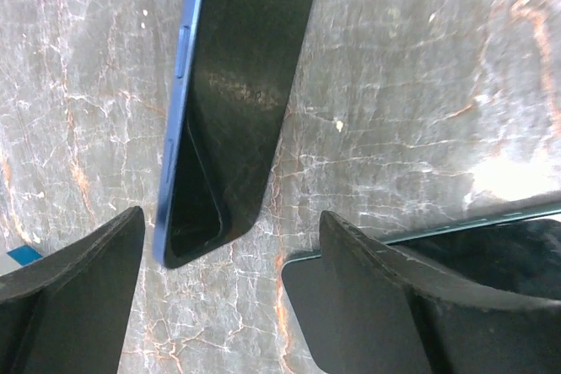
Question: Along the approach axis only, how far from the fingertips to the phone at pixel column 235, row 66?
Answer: 1.7 inches

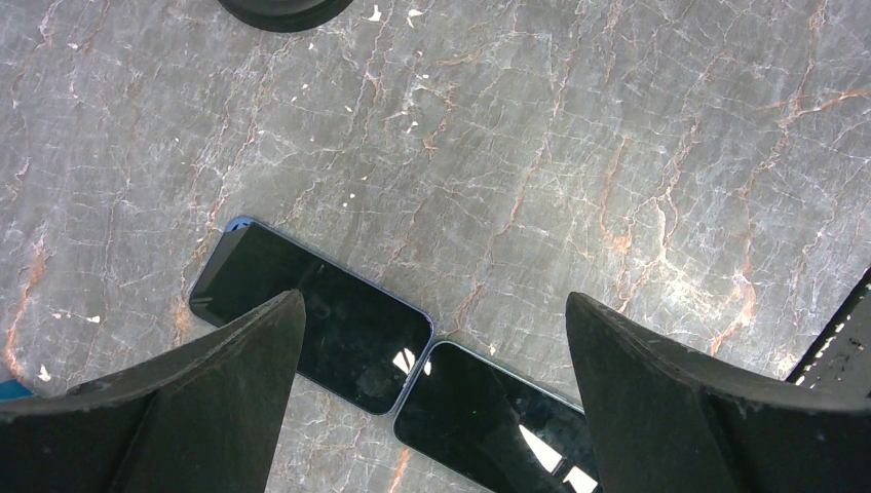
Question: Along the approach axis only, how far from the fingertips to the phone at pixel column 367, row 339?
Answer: 2.0 inches

